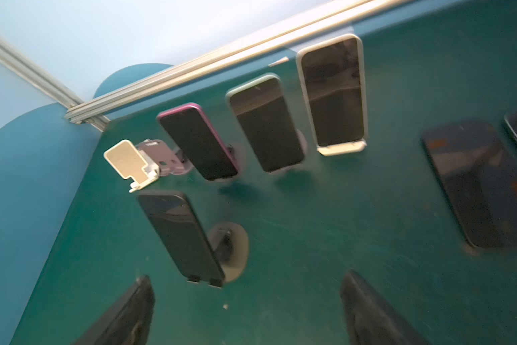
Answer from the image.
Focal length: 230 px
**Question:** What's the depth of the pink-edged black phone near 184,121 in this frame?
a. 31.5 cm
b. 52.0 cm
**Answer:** a. 31.5 cm

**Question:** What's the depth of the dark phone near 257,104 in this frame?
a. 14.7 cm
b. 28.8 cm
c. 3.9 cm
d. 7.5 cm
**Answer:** b. 28.8 cm

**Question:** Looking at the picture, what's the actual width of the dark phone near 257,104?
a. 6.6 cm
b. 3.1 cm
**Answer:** a. 6.6 cm

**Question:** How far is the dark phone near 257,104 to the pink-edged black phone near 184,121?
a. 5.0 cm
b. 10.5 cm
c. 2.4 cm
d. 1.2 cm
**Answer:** b. 10.5 cm

